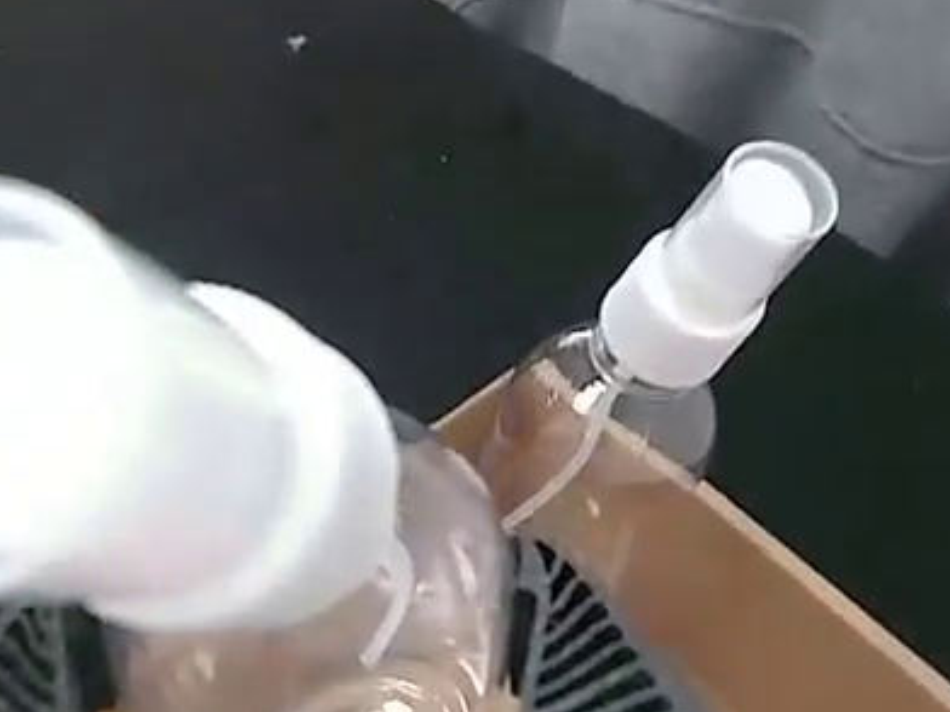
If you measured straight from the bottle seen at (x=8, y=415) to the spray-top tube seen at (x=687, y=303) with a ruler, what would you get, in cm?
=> ~14.1 centimetres
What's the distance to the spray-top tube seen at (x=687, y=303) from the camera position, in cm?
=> ~18.2 centimetres
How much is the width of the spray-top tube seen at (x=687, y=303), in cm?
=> ~1.9 centimetres
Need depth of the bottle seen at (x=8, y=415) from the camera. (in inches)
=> ~2.5 inches
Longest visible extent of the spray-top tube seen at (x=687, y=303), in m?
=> ~0.048 metres
